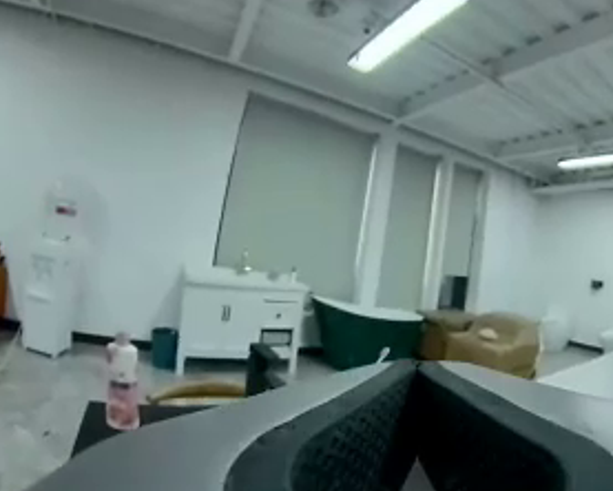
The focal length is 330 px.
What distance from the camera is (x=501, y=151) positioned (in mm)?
3748

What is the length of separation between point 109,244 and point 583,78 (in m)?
4.250

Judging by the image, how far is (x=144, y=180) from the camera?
2.892m

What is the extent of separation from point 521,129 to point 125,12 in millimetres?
4251

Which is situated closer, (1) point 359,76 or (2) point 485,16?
(2) point 485,16

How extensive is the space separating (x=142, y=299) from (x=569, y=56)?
3866mm

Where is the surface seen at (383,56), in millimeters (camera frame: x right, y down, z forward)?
(473, -1288, 2000)

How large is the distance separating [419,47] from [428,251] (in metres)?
2.461

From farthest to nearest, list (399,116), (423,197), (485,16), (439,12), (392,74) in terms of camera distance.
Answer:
(423,197) → (399,116) → (392,74) → (485,16) → (439,12)

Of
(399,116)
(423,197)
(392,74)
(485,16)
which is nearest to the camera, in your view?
(485,16)

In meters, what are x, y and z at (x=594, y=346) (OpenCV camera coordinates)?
(3.825, 1.571, 3.457)

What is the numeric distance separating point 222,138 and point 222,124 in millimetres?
126

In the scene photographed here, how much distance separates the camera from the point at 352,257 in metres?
3.655

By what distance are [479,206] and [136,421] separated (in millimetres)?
4506

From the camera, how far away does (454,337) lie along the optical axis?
2.866 m

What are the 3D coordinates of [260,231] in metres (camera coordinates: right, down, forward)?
(-0.449, -0.134, 3.299)

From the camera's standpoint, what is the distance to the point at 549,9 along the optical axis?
1.381m

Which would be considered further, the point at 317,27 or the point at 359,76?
the point at 359,76

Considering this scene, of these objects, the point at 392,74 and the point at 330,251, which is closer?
the point at 392,74

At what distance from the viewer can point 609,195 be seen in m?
3.328

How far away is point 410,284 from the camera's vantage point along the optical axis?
389.6cm

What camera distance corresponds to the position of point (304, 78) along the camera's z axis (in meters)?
3.029

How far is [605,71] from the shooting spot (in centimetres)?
170.8
